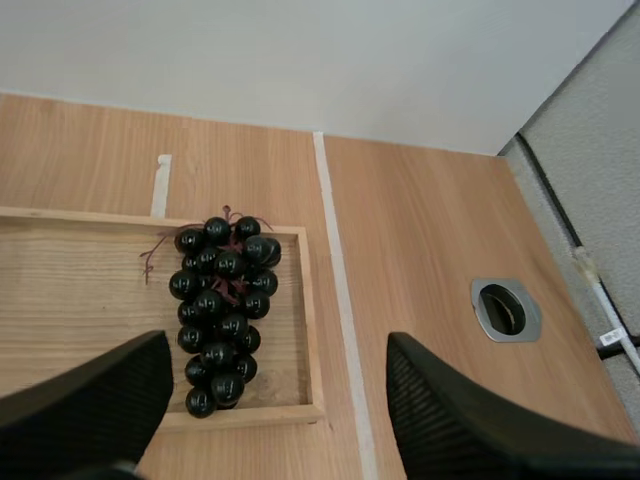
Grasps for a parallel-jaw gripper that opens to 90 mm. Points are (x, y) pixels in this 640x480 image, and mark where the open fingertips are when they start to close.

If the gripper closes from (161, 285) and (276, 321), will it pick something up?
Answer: Yes

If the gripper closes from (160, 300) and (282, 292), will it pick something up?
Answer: Yes

